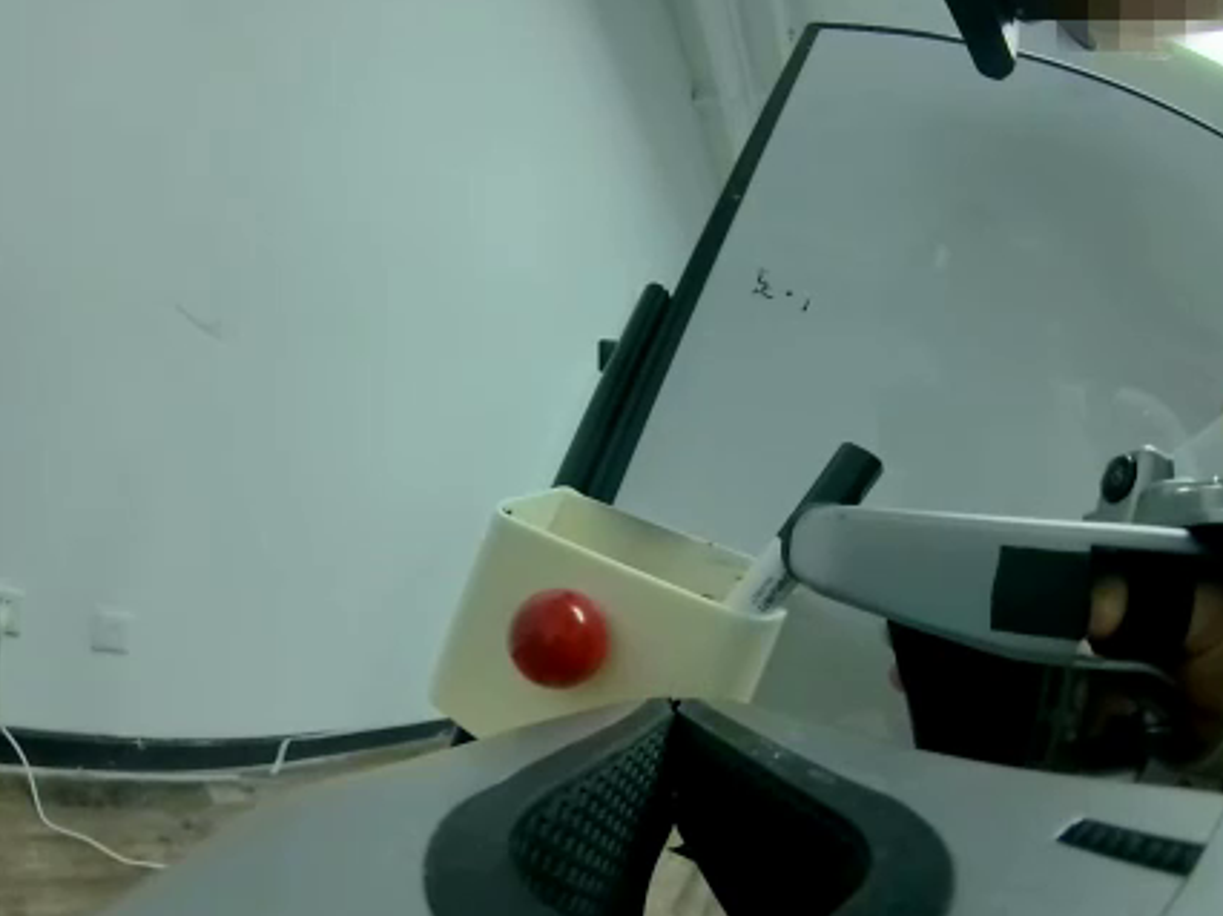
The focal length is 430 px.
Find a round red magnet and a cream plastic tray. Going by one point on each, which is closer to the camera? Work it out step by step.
Round red magnet: pixel (561, 633), depth: about 12.0 cm
Cream plastic tray: pixel (612, 592), depth: about 14.0 cm
Depths: 12.0 < 14.0
Closer to the camera: round red magnet
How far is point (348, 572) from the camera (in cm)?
109.4
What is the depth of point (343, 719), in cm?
110.8
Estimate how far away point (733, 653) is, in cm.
13.1
